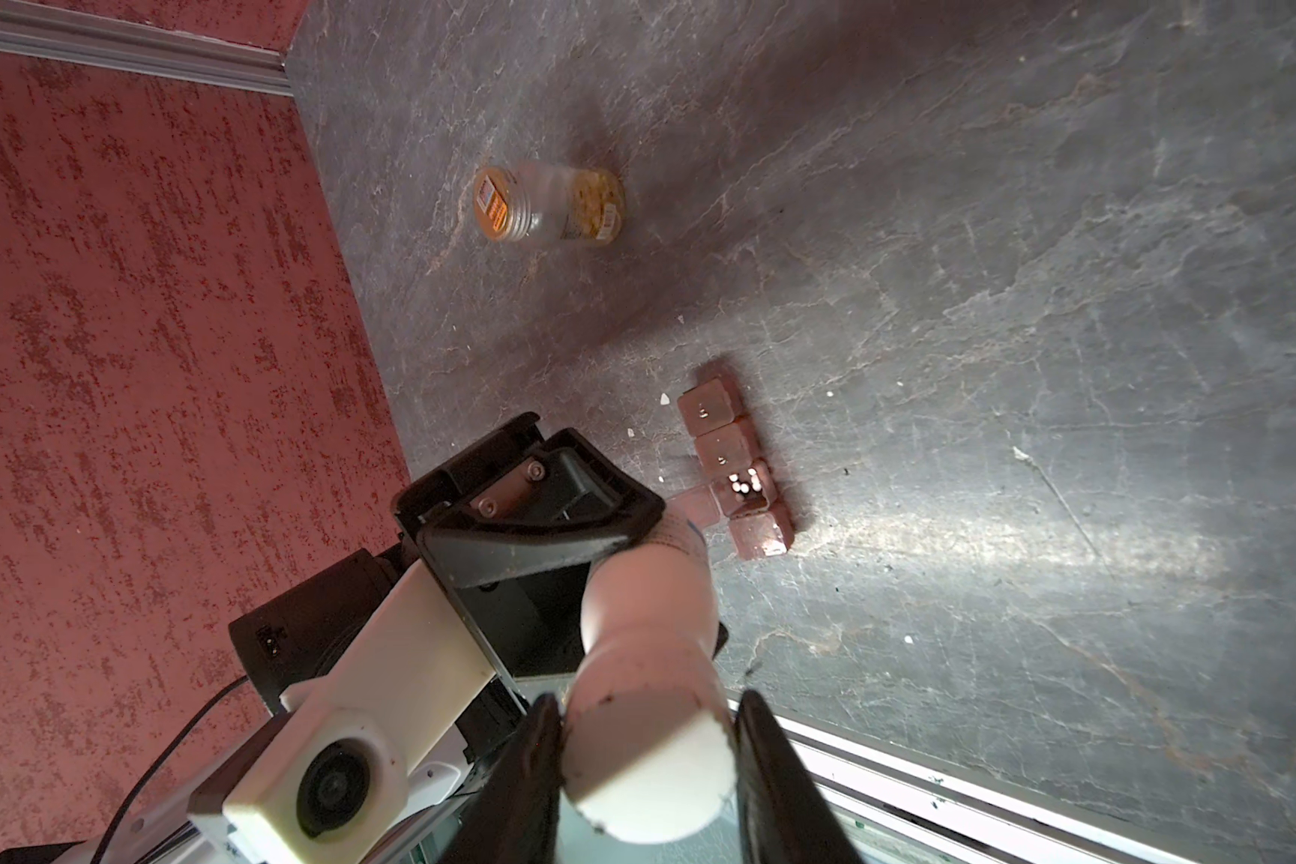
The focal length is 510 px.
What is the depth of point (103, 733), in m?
0.55
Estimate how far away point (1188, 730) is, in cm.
23.1
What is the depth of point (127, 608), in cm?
56.9
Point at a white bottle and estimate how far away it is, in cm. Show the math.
Position in the image: (648, 760)
Edge pixels: (570, 688), (715, 671)
Span in the image = √((715 − 570)² + (688 − 671)²) = 146 px
Real span ≈ 2.7 cm
Distance from the camera = focal length × real span / span in the image = 510 × 2.7 / 146 = 9.4 cm
